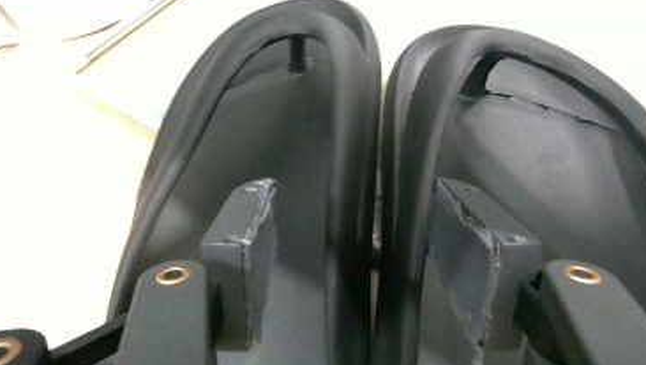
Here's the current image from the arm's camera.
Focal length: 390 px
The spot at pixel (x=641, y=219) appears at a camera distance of 6.1 inches.
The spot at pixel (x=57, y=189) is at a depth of 8.8 inches.
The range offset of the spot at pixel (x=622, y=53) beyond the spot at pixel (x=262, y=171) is 1.6 inches.
